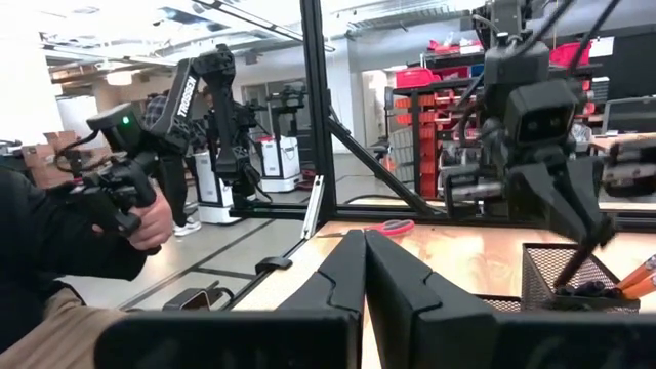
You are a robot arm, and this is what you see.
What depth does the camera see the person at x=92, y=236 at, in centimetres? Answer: 43.1 centimetres
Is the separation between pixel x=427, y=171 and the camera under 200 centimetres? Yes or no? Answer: No
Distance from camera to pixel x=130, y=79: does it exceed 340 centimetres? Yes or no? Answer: Yes
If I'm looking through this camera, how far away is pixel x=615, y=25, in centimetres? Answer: 347.4 centimetres
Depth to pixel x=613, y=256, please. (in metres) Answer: 0.494 metres
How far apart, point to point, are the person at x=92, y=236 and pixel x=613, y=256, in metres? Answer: 0.748 metres
